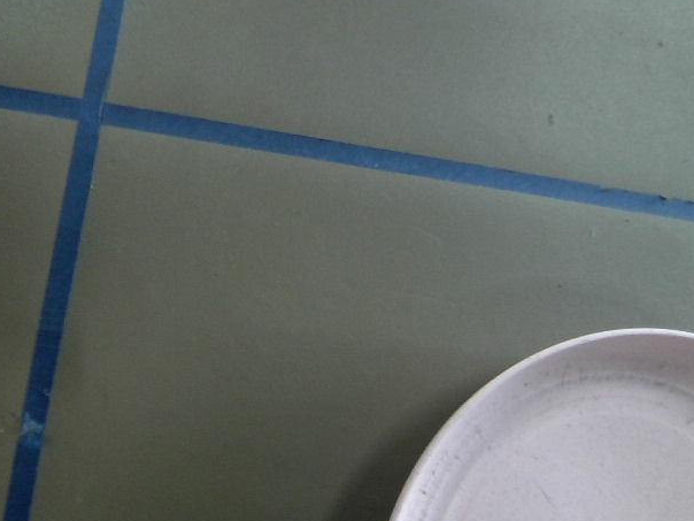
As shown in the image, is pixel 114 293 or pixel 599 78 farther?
pixel 599 78

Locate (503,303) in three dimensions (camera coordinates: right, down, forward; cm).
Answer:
(7.2, 1.9, 24.5)

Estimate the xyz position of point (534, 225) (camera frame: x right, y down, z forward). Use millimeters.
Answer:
(87, -16, 250)

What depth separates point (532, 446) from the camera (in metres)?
0.23

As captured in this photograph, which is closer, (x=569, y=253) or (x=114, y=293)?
(x=114, y=293)

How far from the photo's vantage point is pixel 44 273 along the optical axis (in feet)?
0.73

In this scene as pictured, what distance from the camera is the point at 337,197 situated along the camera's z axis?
9.45 inches

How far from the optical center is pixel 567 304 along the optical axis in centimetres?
24.9

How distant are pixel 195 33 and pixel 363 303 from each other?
0.465 feet

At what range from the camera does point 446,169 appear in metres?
0.25

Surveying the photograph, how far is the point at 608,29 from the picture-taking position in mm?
265

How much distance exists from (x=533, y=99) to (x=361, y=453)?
0.18 metres

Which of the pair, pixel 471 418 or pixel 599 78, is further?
pixel 599 78

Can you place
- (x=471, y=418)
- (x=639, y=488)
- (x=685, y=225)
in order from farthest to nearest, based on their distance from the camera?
(x=685, y=225)
(x=639, y=488)
(x=471, y=418)

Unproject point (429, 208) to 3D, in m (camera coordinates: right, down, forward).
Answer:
(0.037, -0.024, 0.245)

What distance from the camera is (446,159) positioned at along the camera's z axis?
24.8 centimetres

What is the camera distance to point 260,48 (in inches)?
9.53

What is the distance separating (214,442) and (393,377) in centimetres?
8.1

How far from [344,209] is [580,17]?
15.2 cm

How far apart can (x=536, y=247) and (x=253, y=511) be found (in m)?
0.17

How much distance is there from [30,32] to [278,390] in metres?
0.19

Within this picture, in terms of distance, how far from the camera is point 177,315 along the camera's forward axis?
226 mm

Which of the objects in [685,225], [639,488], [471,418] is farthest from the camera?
[685,225]
